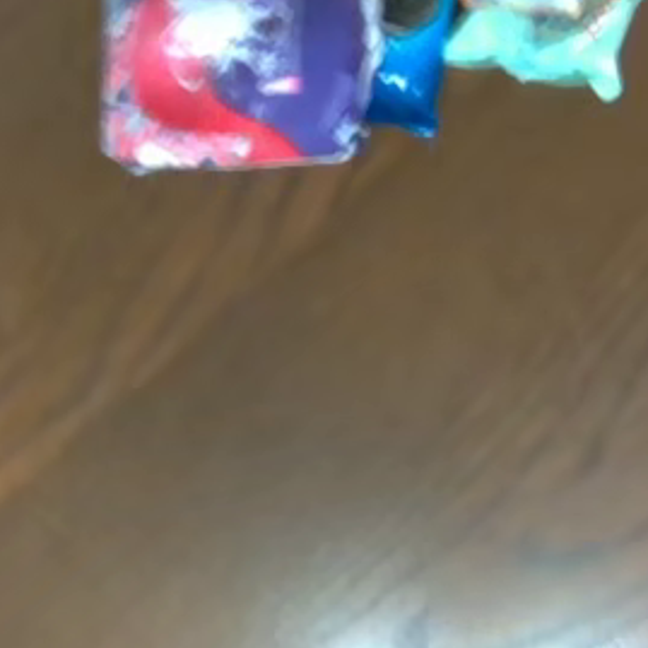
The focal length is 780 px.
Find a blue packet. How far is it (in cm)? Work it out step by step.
Pixel: (396, 97)
Opposite edges: (385, 22), (449, 31)
Size in the image = √((449 - 385)² + (31 - 22)²) = 65 px
Physical size ≈ 3.0 cm
Depth = focal length · physical size / size in the image = 780 · 3.0 / 65 = 36.0 cm
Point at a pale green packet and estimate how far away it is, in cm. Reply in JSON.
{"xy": [550, 46], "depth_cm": 34.7}
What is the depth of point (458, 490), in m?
0.387
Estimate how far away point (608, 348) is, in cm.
37.2
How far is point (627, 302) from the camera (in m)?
0.370
